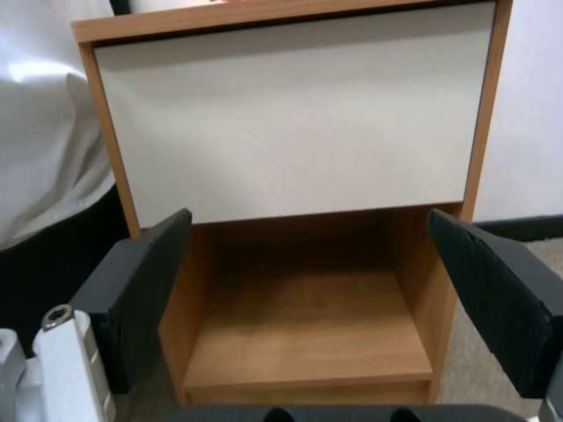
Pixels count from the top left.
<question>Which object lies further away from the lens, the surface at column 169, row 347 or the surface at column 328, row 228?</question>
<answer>surface at column 328, row 228</answer>
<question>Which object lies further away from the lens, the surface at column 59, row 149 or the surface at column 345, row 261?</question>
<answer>surface at column 345, row 261</answer>
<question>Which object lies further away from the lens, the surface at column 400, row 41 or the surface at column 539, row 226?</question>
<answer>surface at column 539, row 226</answer>
